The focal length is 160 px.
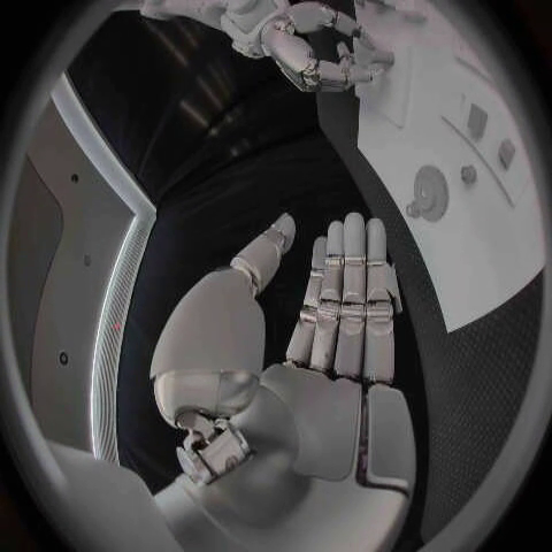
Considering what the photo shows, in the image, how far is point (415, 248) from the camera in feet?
0.65

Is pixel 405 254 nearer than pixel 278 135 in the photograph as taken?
Yes

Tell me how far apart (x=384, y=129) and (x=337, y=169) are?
85.3 centimetres

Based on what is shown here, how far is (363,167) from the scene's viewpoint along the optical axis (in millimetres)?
298

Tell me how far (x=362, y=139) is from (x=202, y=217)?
116.2 cm

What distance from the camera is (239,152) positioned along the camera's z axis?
1.16m

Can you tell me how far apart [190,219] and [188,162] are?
409 mm

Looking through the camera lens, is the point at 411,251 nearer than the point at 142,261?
Yes

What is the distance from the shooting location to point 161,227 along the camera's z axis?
51.25 inches

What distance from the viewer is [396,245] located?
25.1cm

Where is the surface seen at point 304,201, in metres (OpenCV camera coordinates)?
(0.154, -0.362, 0.913)

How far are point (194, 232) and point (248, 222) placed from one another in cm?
46.7

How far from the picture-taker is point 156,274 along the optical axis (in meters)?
1.08

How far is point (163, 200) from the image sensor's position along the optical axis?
134.5cm

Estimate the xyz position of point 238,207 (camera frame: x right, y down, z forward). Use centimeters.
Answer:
(-28.2, -38.1, 103.6)

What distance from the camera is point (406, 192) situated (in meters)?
0.19

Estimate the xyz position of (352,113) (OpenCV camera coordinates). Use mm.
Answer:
(163, -288, 252)

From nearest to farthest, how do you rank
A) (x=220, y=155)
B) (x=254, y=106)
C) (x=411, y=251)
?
(x=411, y=251) < (x=254, y=106) < (x=220, y=155)

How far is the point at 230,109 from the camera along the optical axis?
84.2 cm

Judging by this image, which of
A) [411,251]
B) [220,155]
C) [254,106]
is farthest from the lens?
[220,155]

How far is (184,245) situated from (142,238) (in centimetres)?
80.0

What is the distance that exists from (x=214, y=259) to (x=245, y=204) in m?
0.37

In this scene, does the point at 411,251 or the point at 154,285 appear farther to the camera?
the point at 154,285
